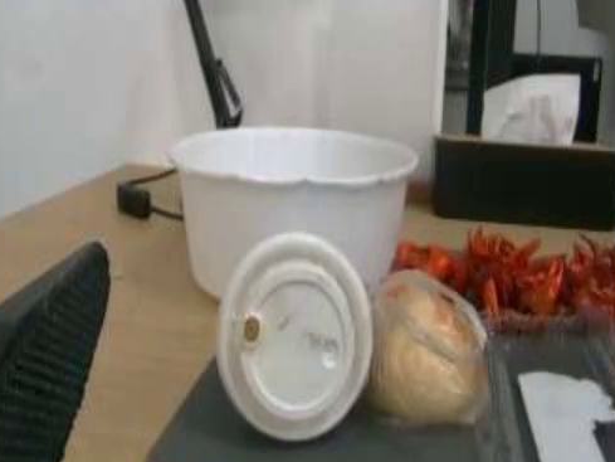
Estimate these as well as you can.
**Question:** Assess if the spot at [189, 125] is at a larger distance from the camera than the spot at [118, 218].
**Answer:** Yep

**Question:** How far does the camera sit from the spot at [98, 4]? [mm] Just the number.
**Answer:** 944

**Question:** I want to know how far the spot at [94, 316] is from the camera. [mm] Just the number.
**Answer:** 110

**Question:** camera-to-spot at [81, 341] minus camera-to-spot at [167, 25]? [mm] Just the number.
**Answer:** -825

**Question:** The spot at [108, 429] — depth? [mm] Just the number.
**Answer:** 359

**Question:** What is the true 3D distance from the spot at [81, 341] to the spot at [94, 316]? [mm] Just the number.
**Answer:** 7

